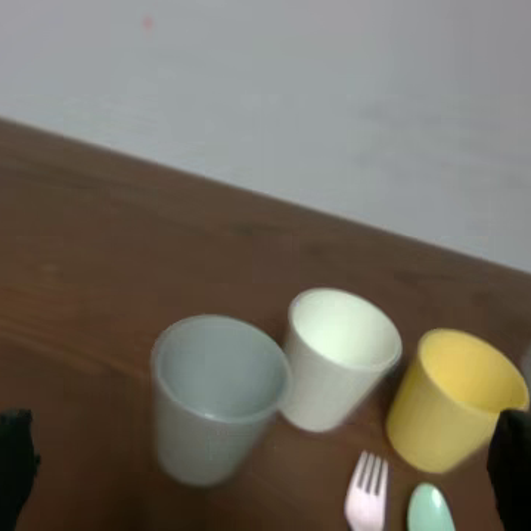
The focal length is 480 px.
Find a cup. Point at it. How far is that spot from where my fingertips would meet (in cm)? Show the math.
Where the fingertips would meet: pixel (251, 435), depth ≈ 9.5 cm
Cup: pixel (217, 360), depth ≈ 31.6 cm
Ahead = object depth − fingertip depth = 31.6 − 9.5 = 22.1 cm
Right of the fingertips ≈ -2.4 cm
Down from the fingertips ≈ 2.8 cm
Total distance = √(ahead² + right² + down²) = √(22.1² + (-2.4)² + 2.8²) = 22.4 cm
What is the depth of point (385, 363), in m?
0.325
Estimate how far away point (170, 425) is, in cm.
26.2
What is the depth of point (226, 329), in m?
0.302
